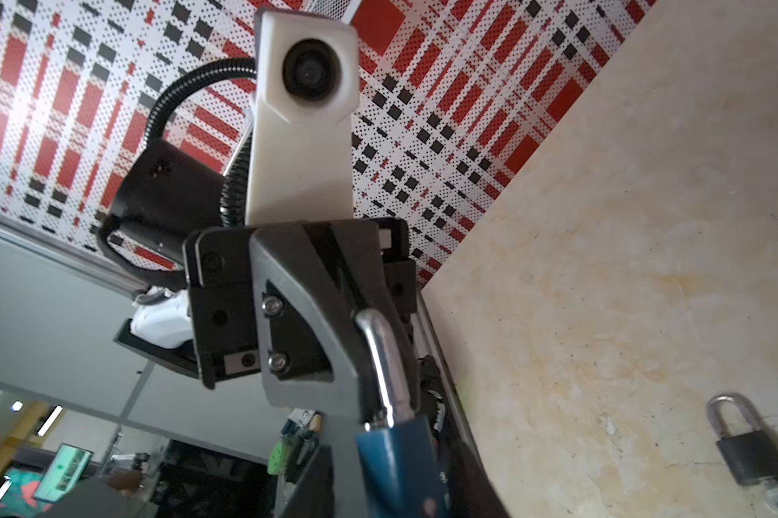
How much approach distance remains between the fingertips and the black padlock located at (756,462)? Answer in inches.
4.2

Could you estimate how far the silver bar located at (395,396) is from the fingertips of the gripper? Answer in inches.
1.0

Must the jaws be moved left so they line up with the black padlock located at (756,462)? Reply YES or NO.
NO

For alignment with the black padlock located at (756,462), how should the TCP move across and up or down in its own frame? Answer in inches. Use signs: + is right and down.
(10.4, 5.9)

